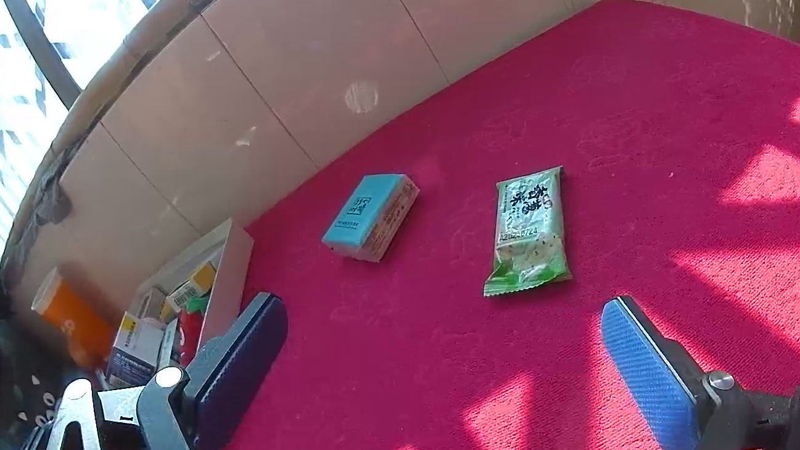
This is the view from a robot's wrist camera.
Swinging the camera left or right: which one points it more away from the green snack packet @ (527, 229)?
left
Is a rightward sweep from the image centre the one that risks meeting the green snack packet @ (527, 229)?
yes
